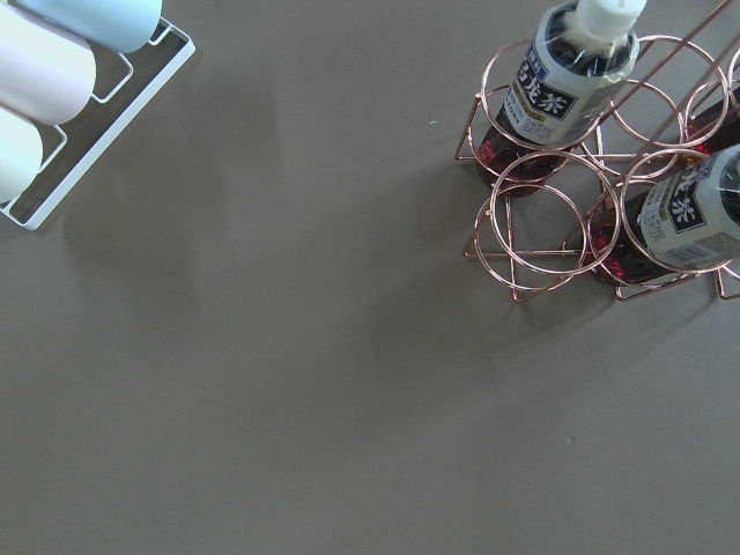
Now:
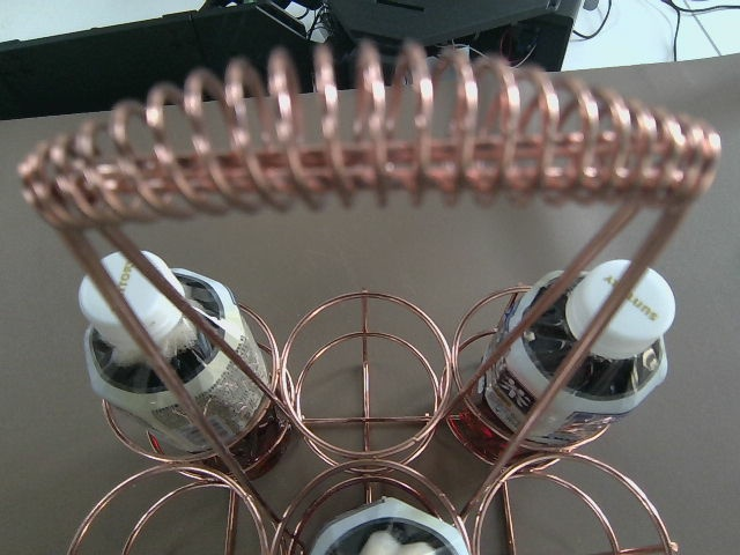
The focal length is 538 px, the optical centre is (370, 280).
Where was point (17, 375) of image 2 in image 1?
[325, 124]
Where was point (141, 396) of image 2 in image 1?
[592, 77]
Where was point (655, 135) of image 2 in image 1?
out of view
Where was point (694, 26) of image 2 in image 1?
out of view
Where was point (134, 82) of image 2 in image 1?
out of view
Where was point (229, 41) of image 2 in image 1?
out of view
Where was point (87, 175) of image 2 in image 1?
out of view
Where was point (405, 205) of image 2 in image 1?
out of view
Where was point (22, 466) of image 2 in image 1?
[349, 189]
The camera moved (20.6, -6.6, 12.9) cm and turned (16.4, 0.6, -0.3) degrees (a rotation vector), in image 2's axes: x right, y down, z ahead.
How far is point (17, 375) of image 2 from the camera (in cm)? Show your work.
Match in image 1: (325, 124)
Lens distortion: small
With the camera's turn undone = (325, 124) rotated by (-16.4, -0.6, 0.3) degrees = (322, 282)
Shift in x = 322 − 17 = 305 px
Pixels from centre = 322 − 370 = -48 px
Depth = (focal length × move right − pixels from centre × move ahead) / shift = (538 × 20.6 − (-48) × 12.9) / 305 = (11082.8 − (-619.2)) / 305 = 11702 / 305 = 38.4 cm
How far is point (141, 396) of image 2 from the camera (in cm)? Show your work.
Match in image 1: (592, 77)
Lens distortion: small
With the camera's turn undone = (592, 77) rotated by (-16.4, -0.6, 0.3) degrees = (573, 241)
Shift in x = 573 − 141 = 432 px
Pixels from centre = 573 − 370 = 203 px
Depth = (focal length × move right − pixels from centre × move ahead) / shift = (538 × 20.6 − 203 × 12.9) / 432 = (11082.8 − 2618.7) / 432 = 8464.1 / 432 = 19.6 cm
